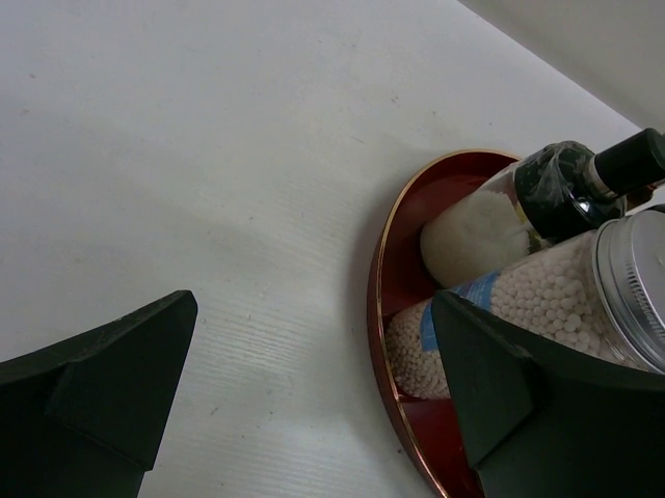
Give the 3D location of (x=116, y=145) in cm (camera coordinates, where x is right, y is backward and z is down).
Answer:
(-11.7, -22.5, -6.1)

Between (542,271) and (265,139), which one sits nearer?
(542,271)

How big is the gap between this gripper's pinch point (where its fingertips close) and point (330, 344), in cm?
9.7

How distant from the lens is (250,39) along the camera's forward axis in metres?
0.298

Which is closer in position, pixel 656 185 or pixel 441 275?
pixel 656 185

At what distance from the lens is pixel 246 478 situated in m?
0.195

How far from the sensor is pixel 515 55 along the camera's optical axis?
0.476 metres

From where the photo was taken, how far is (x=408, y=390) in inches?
9.45

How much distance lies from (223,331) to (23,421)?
14.9 centimetres

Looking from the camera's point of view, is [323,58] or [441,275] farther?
[323,58]

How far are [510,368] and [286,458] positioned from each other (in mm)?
156

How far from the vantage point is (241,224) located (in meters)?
0.242

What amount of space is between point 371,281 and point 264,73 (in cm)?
17.0

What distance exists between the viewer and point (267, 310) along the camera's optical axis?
0.754 feet

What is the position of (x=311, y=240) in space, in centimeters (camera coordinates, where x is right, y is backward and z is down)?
(-0.9, -25.9, -0.9)

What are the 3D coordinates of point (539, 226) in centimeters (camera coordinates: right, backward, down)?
(11.3, -21.1, -1.5)

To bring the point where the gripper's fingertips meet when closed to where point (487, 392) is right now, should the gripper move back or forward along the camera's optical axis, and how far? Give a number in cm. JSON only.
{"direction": "back", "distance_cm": 5.0}

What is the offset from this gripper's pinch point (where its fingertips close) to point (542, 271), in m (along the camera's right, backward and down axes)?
(0.090, -0.008, -0.010)

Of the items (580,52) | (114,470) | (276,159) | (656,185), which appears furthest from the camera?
(580,52)

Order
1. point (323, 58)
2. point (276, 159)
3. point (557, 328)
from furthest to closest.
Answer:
point (323, 58)
point (276, 159)
point (557, 328)

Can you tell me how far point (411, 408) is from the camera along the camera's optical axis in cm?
24.4

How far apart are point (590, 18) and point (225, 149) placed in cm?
48.7

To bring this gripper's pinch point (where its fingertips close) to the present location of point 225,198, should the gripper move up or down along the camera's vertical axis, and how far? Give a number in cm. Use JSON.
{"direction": "up", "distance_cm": 5.0}

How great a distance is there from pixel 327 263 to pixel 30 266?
15.7 cm

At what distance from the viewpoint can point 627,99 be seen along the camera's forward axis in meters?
0.553

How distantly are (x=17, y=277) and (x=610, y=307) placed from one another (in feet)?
0.790

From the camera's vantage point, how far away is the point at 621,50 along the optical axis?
501 mm
